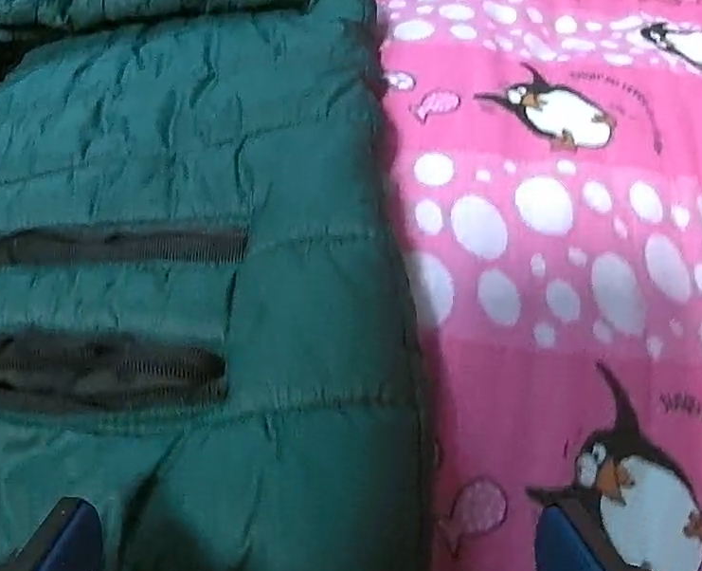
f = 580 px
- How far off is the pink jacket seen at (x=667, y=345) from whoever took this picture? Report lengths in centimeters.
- not in view
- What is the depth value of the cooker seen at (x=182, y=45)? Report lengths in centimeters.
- cooker not found
